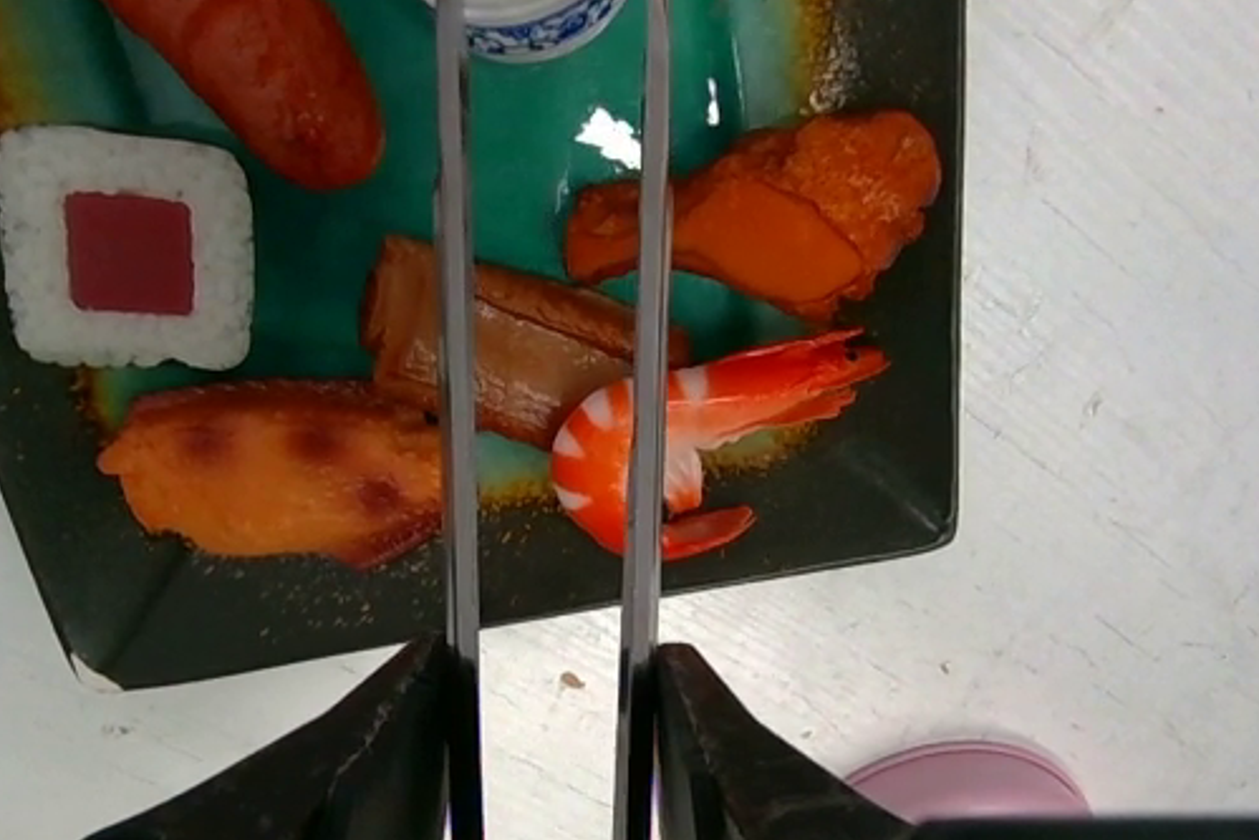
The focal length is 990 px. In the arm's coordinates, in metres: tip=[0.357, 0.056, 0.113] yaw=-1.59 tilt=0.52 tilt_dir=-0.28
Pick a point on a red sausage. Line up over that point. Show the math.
Red sausage: pixel (223, 6)
Where the gripper would land: (515, 490)
Gap right in the image ≈ -0.048 m
Gap up in the image ≈ 0.095 m
Image right, in the arm's axes = (cos(yaw), sin(yaw)) = (cos(-1.59), sin(-1.59)) = (-0.019, -1.000)
Image up, in the arm's axes = (-sin(yaw), cos(yaw)) = (1.000, -0.019)
Move = gap right * image right + gap up * image up = -0.048 * (-0.019, -1.000) + 0.095 * (1.000, -0.019) = (0.096, 0.046) m
New position = tip + move = (0.357, 0.056) + (0.096, 0.046) = (0.453, 0.102) m
Distance to move = sqrt(0.096^2 + 0.046^2) = 0.106 m
Lined up before moving (within 0.02 m)? 0.106 >= 0.02, so no
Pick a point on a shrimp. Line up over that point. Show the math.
Shrimp: pixel (801, 379)
Where the gripper would land: (515, 490)
Gap right in the image ≈ 0.059 m
Gap up in the image ≈ 0.028 m
Image right, in the arm's axes = (cos(yaw), sin(yaw)) = (cos(-1.59), sin(-1.59)) = (-0.019, -1.000)
Image up, in the arm's axes = (-sin(yaw), cos(yaw)) = (1.000, -0.019)
Move = gap right * image right + gap up * image up = 0.059 * (-0.019, -1.000) + 0.028 * (1.000, -0.019) = (0.027, -0.060) m
New position = tip + move = (0.357, 0.056) + (0.027, -0.060) = (0.384, -0.004) m
Distance to move = sqrt(0.027^2 + (-0.060)^2) = 0.066 m
Lined up before moving (within 0.02 m)? 0.066 >= 0.02, so no
